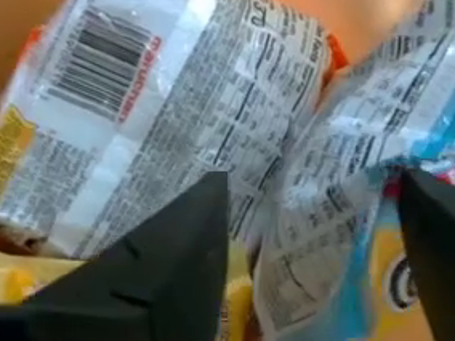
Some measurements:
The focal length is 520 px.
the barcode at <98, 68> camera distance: 158 mm
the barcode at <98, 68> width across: 21 mm
